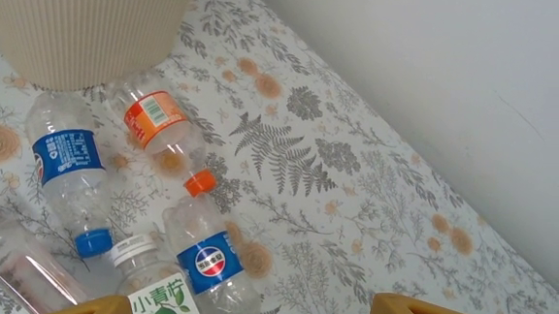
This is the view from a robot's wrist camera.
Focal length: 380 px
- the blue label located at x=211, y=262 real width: 4.7 cm
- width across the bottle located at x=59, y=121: 5.3 cm
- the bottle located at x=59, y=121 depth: 34.8 cm
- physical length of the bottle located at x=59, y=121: 15.9 cm
